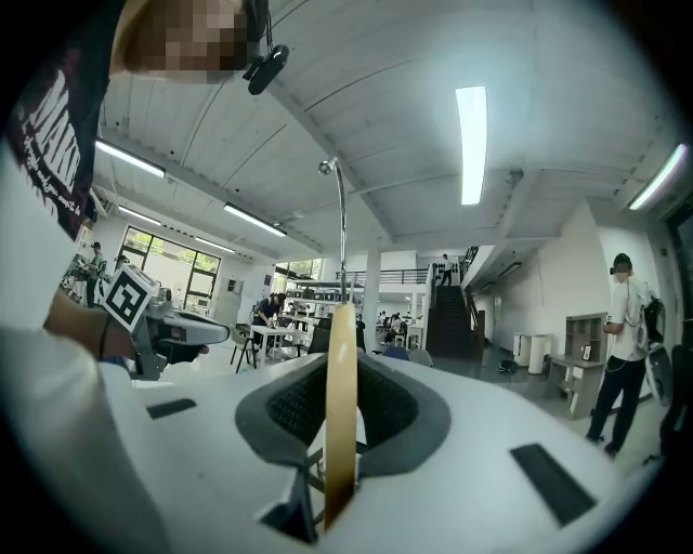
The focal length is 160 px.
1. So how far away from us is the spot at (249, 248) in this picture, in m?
4.26
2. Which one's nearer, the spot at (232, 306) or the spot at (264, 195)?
spot at (264, 195)
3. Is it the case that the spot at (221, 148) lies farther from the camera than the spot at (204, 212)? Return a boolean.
False
